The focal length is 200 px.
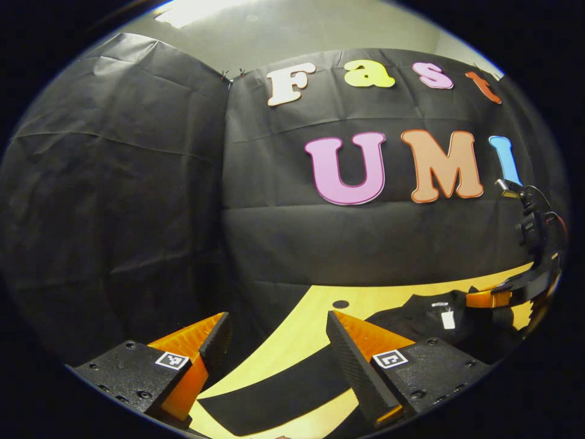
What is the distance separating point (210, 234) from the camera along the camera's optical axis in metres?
0.732

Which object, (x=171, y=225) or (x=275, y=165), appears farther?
(x=275, y=165)

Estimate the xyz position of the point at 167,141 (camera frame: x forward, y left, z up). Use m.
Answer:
(0.496, 0.412, 0.299)

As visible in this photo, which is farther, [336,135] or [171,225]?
[336,135]

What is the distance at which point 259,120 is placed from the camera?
0.796m

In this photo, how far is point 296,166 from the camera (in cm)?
74.5

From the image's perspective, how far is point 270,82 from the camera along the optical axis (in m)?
0.754

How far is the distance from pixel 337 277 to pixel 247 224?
0.447 metres

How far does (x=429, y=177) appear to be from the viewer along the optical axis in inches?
21.32

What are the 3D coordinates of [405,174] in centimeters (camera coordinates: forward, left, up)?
(58.0, -40.1, 18.1)

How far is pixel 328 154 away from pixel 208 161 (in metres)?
0.491

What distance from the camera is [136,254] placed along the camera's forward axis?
38.8 cm

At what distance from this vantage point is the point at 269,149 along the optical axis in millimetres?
790

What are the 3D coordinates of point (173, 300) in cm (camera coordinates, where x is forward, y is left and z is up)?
(48.7, 38.0, -30.1)

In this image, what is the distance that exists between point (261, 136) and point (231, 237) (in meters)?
0.545

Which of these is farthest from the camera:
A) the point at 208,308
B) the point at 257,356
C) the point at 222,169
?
the point at 222,169

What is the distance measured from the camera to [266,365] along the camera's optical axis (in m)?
0.277

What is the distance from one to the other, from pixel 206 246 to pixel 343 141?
0.707 meters

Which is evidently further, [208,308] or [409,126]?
[208,308]

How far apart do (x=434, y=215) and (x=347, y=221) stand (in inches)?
13.15

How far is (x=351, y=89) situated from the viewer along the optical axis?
0.613 metres

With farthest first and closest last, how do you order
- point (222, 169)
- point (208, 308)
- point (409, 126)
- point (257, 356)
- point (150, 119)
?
point (222, 169) > point (208, 308) > point (409, 126) > point (150, 119) > point (257, 356)

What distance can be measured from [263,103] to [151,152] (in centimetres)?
60.6
